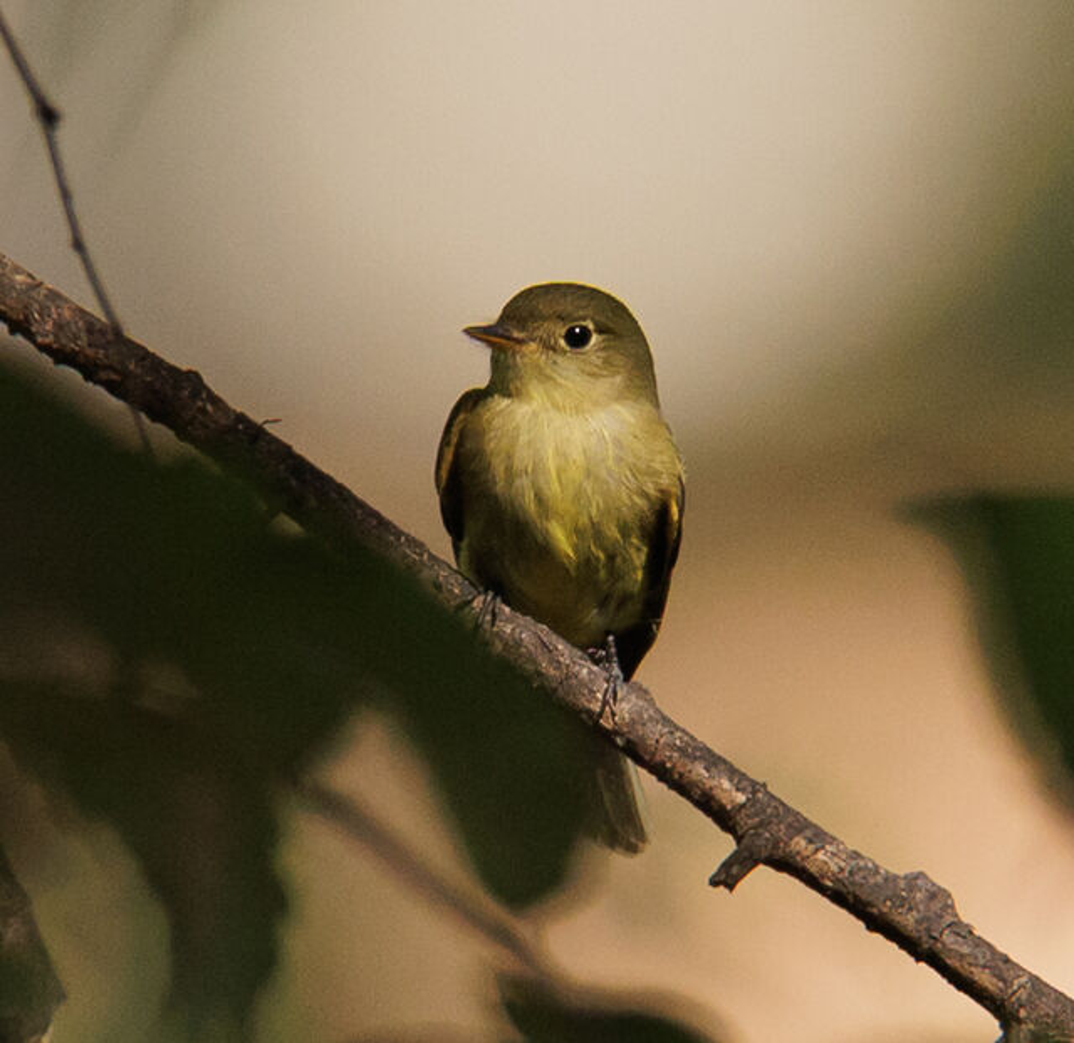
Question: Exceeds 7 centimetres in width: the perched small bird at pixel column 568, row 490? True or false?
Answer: False

